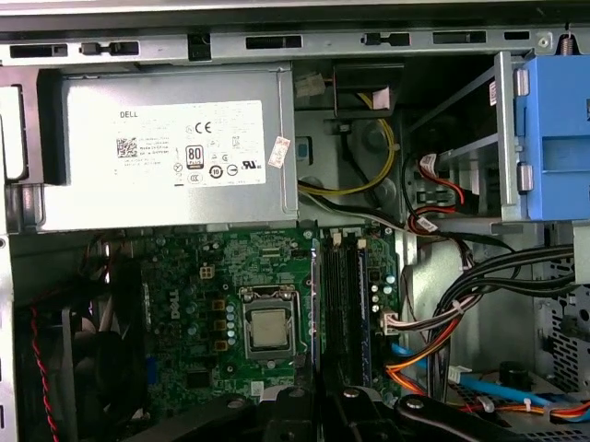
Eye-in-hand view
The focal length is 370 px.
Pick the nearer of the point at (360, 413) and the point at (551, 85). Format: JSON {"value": "point at (360, 413)"}
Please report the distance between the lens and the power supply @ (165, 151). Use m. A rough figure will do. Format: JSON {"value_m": 0.19}
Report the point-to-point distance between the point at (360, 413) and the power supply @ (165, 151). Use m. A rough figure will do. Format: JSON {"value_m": 0.15}
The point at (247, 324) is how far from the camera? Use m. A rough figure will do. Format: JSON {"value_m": 0.32}
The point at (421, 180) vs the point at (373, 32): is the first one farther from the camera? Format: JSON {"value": true}
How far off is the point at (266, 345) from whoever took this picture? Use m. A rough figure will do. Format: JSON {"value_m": 0.33}
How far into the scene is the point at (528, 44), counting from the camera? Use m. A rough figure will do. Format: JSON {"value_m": 0.18}
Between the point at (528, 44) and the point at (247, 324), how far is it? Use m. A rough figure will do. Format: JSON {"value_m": 0.28}
